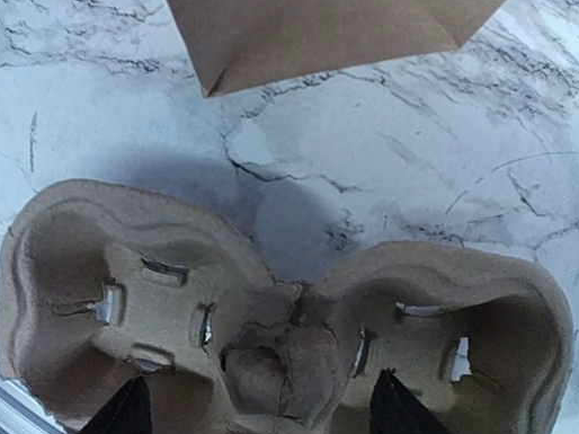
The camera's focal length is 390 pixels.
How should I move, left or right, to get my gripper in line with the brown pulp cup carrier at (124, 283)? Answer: left
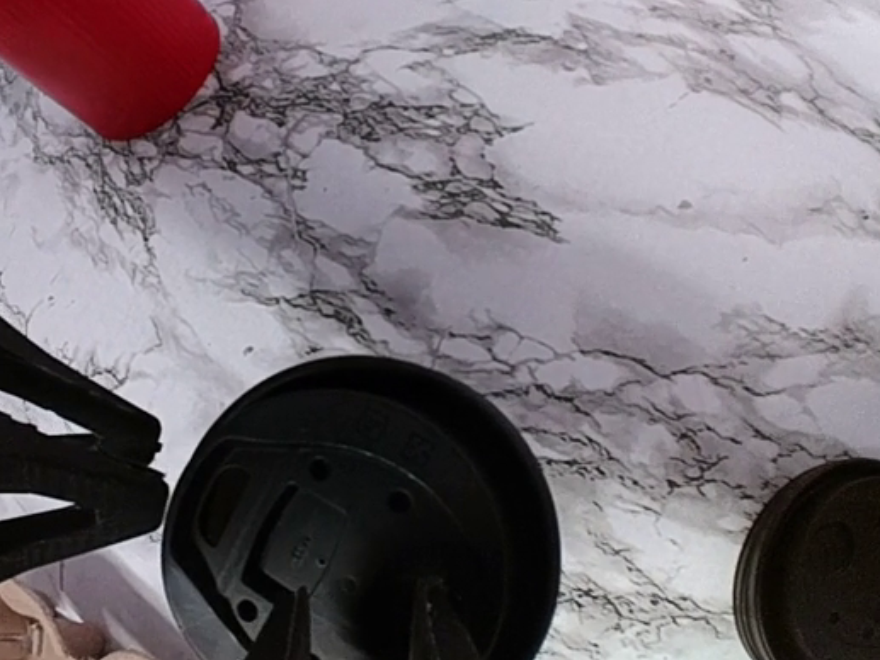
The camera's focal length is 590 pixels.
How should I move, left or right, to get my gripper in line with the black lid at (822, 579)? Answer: right
